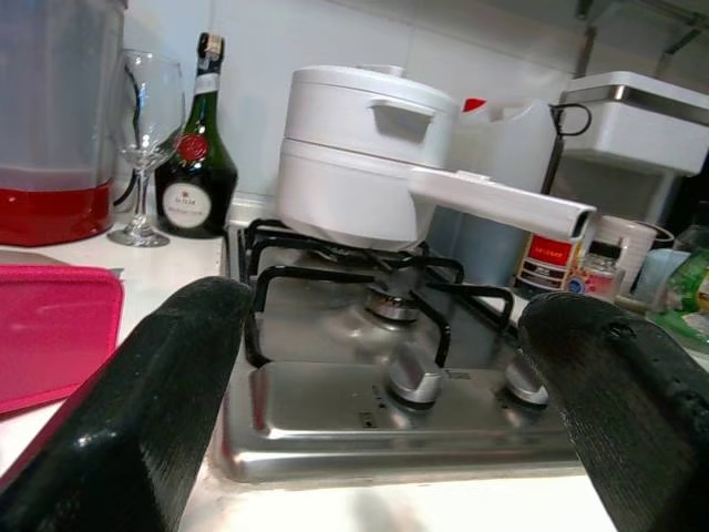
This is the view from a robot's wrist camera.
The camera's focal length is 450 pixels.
What is the depth value of the dark green bottle at [199, 139] in meters? Leave out the unit. 0.536
How far is the smooth white lidded saucepan at [370, 167] from where the picture was taken in meters? Leave out the unit. 0.446
distance from camera to the spot at pixel [185, 226] in meters? Leave out the unit. 0.554
whether the spot at pixel [173, 48] is farther from the viewer than the spot at pixel [187, 429] Yes
